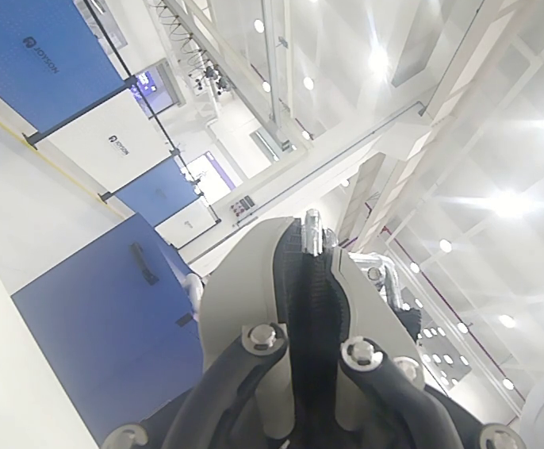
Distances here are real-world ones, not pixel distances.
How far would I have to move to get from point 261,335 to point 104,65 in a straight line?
approximately 11.9 feet
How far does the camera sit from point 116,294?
approximately 3.5 feet
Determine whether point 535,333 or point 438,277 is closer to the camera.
point 535,333
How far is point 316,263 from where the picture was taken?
approximately 0.4 feet
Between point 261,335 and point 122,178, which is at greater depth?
point 122,178
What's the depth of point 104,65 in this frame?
approximately 10.5 feet
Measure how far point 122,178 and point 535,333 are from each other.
approximately 21.0 feet
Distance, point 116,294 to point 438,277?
approximately 22.3 feet
